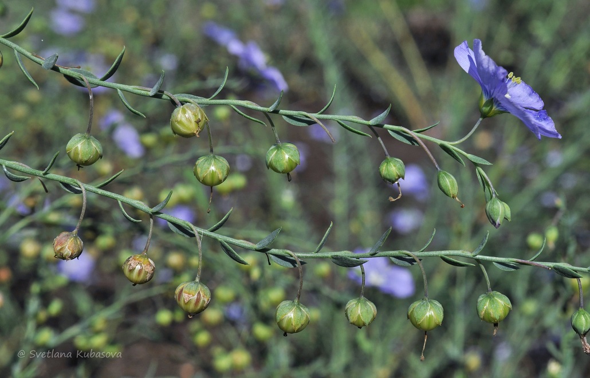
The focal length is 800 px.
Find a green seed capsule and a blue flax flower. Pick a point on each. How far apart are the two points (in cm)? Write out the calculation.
Green seed capsule: at (188, 120), depth: about 13.3 cm
Blue flax flower: at (504, 91), depth: about 14.3 cm
Gap in the image plane: about 5.5 cm
Depth gap = 14.3 - 13.3 = 1.0 cm
Distance = sqrt(gap in the image plane^2 + depth gap^2) = sqrt(5.5^2 + 1.0^2) = 5.6 cm
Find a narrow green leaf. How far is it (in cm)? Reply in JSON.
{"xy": [24, 69], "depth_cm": 13.8}
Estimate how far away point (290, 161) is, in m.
0.140
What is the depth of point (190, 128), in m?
0.133
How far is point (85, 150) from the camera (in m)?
0.137
